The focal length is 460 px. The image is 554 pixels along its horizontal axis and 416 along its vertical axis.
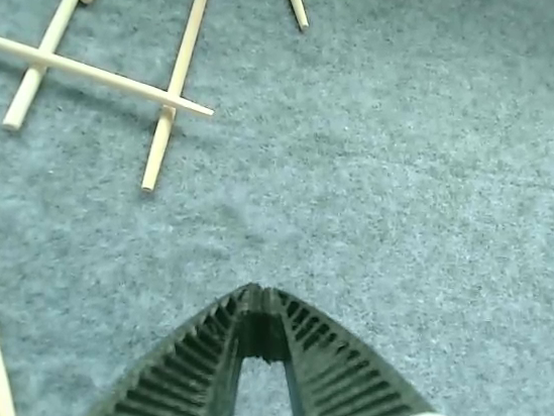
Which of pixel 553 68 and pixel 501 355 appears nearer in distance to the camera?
pixel 501 355

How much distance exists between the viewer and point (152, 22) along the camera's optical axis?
0.728 feet

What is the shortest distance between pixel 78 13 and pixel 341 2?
13.9cm

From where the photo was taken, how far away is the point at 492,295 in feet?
0.675

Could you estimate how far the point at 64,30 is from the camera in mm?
210

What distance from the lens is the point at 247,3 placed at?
24.2cm

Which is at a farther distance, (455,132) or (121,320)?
(455,132)

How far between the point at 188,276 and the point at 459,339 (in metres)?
0.116

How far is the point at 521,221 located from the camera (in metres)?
0.225

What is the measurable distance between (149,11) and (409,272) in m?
0.174

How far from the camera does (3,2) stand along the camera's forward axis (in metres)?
0.207

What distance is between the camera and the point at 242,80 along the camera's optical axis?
0.222 meters

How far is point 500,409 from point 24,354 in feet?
0.591

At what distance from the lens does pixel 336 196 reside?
0.207 m

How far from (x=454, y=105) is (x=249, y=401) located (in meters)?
0.181

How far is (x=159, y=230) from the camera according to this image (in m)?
0.183

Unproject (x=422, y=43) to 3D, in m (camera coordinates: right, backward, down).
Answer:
(0.083, -0.259, -0.094)

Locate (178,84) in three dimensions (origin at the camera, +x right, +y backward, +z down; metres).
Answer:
(-0.045, -0.209, -0.056)

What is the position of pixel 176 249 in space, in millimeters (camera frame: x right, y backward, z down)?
(-40, -182, 17)

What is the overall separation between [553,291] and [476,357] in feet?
0.187

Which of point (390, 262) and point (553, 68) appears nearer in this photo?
point (390, 262)
